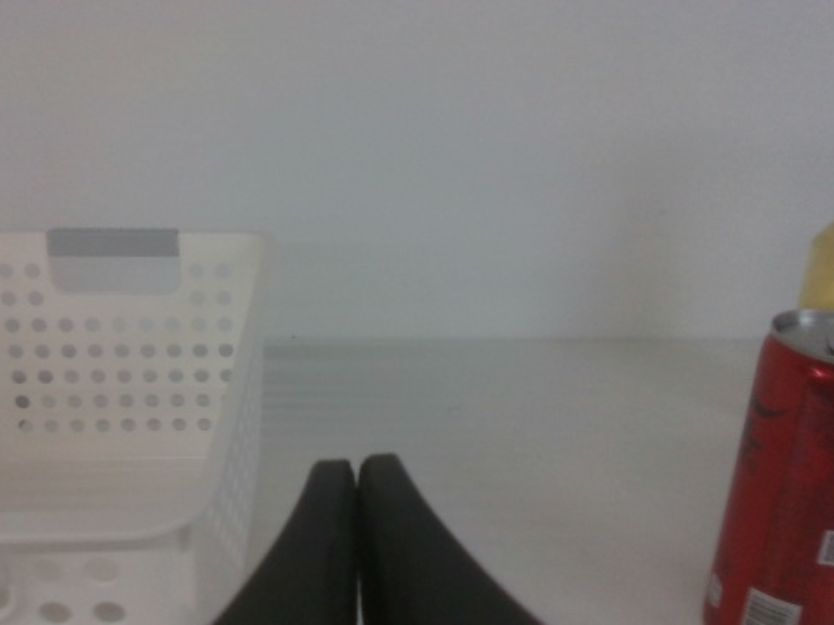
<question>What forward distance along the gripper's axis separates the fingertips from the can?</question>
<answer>The remaining forward travel before the fingers are even with the can is 13.3cm.</answer>
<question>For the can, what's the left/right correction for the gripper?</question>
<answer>For the fingers to line up with the can, the hand should shift 16.2cm to the right.</answer>
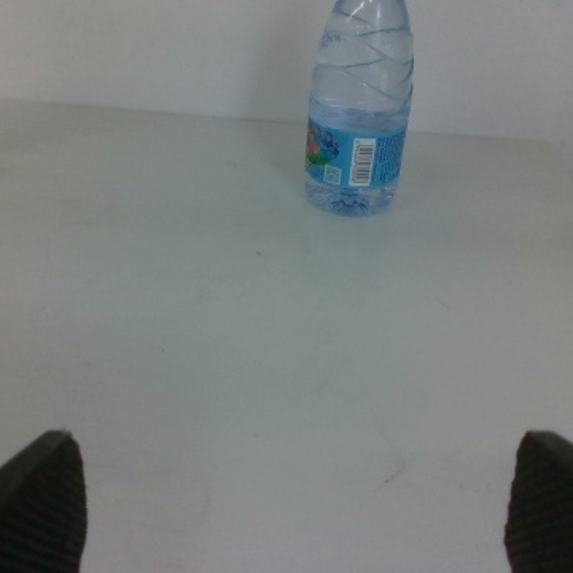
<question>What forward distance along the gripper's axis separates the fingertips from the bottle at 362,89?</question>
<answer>The remaining forward travel before the fingers are even with the bottle at 362,89 is 35.6cm.</answer>
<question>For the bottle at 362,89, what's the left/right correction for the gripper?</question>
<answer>For the fingers to line up with the bottle at 362,89, the hand should shift 5.3cm to the right.</answer>
